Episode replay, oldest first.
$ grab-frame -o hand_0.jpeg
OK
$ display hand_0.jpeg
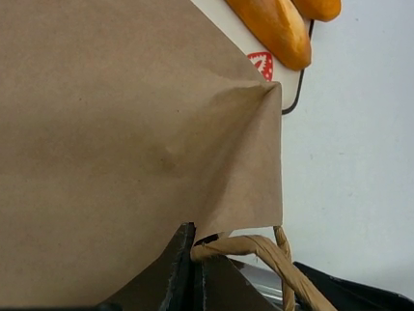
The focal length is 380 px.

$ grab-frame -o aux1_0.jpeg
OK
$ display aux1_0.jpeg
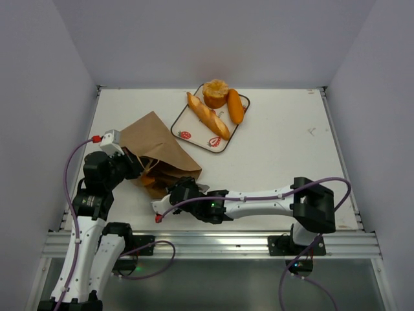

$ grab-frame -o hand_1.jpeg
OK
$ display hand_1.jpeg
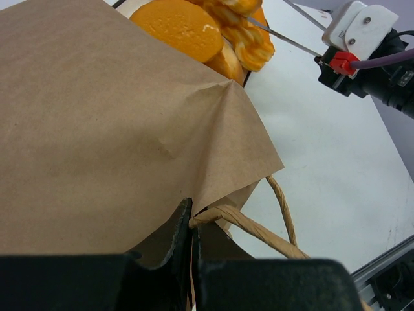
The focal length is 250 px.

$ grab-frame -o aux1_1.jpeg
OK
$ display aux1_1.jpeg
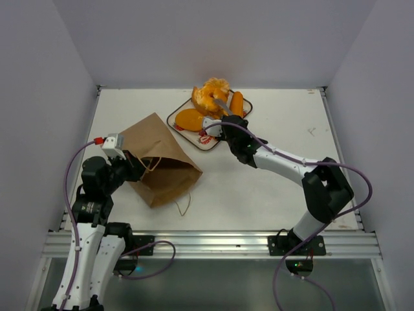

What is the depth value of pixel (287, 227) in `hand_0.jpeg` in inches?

17.2

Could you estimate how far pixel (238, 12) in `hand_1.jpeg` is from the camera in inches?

16.1

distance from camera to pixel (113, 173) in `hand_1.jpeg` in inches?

8.2

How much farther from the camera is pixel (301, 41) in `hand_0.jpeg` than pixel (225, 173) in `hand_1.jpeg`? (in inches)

13.3

